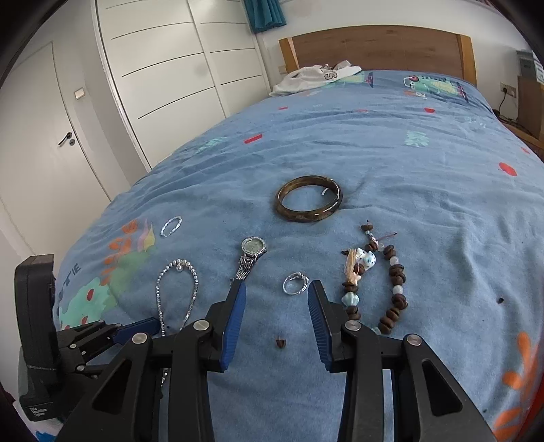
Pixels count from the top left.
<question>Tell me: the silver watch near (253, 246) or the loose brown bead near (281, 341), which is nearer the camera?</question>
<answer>That would be the loose brown bead.</answer>
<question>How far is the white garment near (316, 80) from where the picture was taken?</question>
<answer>About 103.7 centimeters from the camera.</answer>
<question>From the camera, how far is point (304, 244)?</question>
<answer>Estimated at 18.5 centimeters.</answer>
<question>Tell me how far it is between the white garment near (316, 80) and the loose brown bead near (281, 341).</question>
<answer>It comes to 138.1 centimeters.</answer>
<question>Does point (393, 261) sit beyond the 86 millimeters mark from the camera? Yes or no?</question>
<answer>yes</answer>
